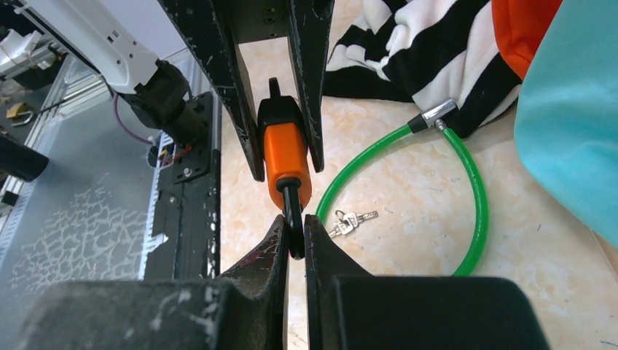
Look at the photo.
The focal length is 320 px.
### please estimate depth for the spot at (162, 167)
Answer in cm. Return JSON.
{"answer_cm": 55.4}

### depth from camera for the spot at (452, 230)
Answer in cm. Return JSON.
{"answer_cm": 33.1}

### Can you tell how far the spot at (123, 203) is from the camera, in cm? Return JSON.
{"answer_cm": 54.7}

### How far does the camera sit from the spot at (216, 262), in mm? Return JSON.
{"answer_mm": 421}

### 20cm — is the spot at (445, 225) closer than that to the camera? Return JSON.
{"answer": false}

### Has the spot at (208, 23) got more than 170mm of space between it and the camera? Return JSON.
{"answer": false}

